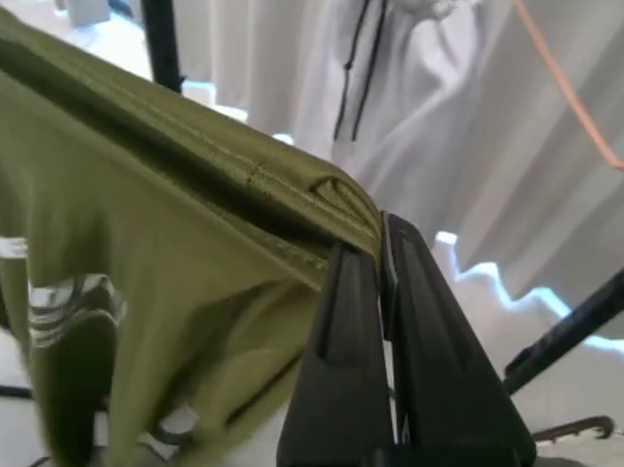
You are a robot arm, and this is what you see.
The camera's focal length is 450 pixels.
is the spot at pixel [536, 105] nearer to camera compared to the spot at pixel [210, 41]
Yes.
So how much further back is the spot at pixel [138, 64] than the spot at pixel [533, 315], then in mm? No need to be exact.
467 millimetres.
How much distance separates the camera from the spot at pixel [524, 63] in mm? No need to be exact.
934 millimetres.
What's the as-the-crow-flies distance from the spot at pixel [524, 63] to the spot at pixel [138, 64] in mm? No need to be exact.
1369 millimetres.
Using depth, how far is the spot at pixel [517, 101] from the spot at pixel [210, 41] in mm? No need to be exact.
1022 millimetres.
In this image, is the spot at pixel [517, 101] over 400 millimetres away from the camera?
Yes.
